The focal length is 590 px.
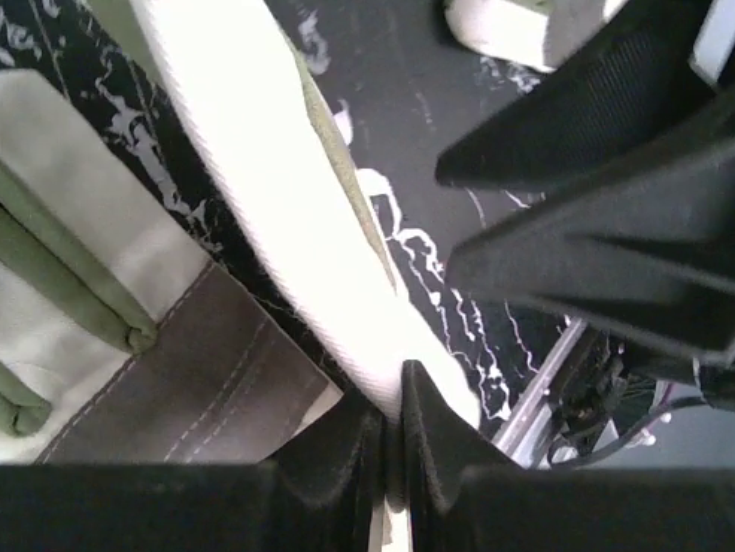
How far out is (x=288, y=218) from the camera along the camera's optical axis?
0.304ft

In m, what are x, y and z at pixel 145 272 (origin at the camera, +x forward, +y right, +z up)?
(0.191, -0.071, 0.001)

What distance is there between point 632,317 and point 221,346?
0.135m

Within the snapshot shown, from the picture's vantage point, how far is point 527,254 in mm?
156

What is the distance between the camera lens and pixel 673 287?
0.515 feet

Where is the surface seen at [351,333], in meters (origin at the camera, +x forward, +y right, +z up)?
(0.108, -0.003, -0.011)

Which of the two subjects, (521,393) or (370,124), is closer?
(370,124)

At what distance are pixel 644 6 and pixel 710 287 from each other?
8.2cm

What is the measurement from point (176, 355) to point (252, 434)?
44 millimetres

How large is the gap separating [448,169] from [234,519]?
0.186 meters

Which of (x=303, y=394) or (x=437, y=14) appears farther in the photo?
(x=437, y=14)

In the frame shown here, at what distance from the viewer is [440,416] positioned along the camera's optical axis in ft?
0.329

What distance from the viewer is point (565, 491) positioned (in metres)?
0.032

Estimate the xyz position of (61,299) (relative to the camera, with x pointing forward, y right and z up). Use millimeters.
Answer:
(172, -88, -7)

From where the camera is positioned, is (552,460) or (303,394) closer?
(303,394)

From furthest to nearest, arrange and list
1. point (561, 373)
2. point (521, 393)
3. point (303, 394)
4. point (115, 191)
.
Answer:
point (561, 373) > point (521, 393) > point (303, 394) > point (115, 191)

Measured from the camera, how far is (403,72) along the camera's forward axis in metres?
0.273

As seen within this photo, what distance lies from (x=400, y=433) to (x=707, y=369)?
32.1cm

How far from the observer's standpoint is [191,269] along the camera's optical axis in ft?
0.666

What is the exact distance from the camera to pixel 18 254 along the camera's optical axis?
0.165m

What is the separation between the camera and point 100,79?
0.615ft

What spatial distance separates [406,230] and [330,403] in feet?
0.292

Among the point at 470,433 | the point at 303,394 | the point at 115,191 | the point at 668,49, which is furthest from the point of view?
the point at 303,394
